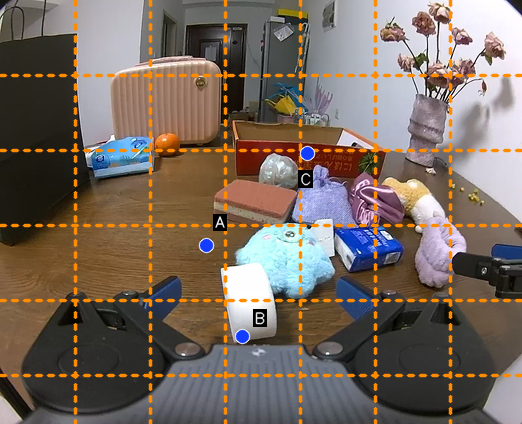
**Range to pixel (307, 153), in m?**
Close to 0.450 meters.

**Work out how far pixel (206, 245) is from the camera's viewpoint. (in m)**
Depth: 0.280 meters.

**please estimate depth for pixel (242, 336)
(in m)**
I'd estimate 0.151 meters.

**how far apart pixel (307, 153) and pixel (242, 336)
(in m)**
approx 0.375 meters

